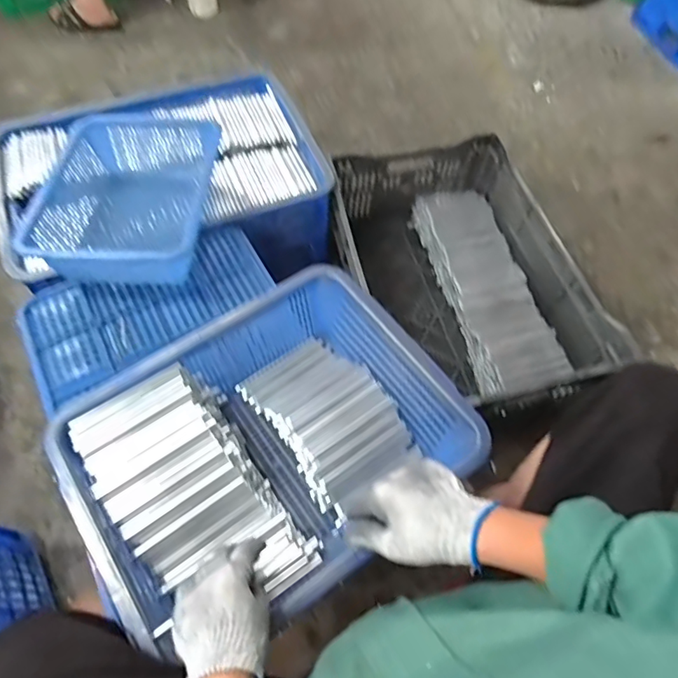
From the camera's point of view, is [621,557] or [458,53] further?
[458,53]

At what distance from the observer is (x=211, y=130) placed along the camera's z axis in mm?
912

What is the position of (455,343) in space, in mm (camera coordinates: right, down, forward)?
(255, 10, 1112)

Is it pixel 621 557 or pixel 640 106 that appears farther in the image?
pixel 640 106

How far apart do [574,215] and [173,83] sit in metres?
1.23

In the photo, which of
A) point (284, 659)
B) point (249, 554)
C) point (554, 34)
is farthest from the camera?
point (554, 34)

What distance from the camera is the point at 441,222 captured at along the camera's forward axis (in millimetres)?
1173

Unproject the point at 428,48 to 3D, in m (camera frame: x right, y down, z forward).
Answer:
(0.319, -1.033, 1.790)

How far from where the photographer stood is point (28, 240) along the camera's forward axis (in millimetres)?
761

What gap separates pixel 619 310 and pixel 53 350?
120.8cm

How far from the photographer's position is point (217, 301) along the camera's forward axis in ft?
2.81

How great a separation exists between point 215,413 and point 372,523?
0.975ft

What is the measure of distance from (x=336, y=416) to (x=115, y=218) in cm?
58.7

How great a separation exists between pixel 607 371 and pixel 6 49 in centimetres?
233.5

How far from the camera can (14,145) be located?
1.03m

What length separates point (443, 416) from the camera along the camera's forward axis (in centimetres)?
65.7

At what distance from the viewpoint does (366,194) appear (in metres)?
1.16

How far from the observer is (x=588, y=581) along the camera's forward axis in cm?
36.1

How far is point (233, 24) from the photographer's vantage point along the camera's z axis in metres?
1.73

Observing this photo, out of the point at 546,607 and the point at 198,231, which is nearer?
the point at 546,607

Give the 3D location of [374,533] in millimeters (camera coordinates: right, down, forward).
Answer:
(33, 178, 463)

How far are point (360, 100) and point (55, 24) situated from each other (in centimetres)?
113.9

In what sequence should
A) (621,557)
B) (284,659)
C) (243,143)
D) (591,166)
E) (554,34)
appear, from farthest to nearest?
(554,34), (591,166), (243,143), (284,659), (621,557)
